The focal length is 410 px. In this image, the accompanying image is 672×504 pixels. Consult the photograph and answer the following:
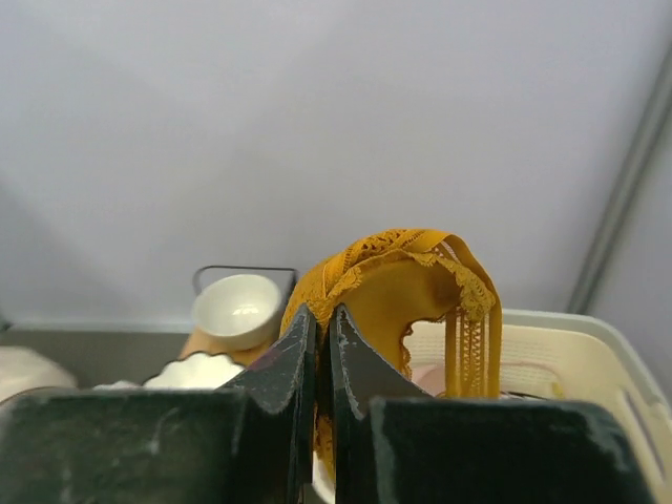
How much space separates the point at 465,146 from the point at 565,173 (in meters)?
0.16

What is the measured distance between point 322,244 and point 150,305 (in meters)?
0.40

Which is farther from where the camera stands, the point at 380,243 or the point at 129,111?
the point at 129,111

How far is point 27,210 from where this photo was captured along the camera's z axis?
0.72 metres

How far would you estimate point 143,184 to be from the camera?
2.185 feet

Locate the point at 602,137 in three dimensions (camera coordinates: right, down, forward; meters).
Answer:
(0.366, -0.163, 0.559)

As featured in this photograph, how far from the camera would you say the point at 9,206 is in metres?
0.71

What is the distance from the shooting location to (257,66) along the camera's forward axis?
0.54m

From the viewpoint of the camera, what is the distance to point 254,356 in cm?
53.4

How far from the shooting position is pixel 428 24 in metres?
0.49

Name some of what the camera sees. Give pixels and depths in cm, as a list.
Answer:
- mustard garment [389, 285]: 16.8 cm

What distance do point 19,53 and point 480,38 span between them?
610mm

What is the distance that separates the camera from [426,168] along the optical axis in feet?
2.00

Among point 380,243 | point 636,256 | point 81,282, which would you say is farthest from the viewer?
point 81,282

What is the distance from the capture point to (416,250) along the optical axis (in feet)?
0.54

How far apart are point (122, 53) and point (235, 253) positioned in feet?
1.14

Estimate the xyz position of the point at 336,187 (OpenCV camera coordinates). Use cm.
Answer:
(0.1, -10.6, 64.3)

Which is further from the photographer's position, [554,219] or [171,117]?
[554,219]
